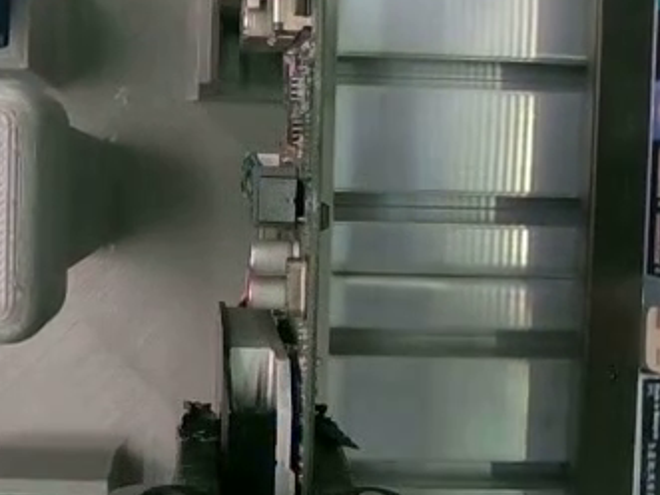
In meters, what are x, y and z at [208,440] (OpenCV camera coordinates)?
(-0.021, 0.033, 0.135)

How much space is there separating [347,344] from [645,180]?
3.68 inches

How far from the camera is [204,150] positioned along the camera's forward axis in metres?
0.220

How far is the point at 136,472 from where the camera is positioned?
0.736 feet

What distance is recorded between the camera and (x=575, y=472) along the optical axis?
23.7 cm

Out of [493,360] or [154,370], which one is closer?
[154,370]

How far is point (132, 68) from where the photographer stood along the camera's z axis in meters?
0.214

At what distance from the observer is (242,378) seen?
0.432 feet

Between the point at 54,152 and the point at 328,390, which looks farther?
the point at 328,390

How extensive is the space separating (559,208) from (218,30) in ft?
0.389

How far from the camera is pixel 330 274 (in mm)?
232

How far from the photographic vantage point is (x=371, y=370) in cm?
23.8

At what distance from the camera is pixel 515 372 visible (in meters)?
0.244

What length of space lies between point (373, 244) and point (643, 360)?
0.079 meters

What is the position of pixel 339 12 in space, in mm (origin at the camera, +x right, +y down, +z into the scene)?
(3, -68, 227)

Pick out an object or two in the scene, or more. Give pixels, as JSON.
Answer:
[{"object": "gpu", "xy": [294, 142]}]

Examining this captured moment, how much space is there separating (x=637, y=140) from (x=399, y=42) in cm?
7.0

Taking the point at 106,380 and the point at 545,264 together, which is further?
the point at 545,264
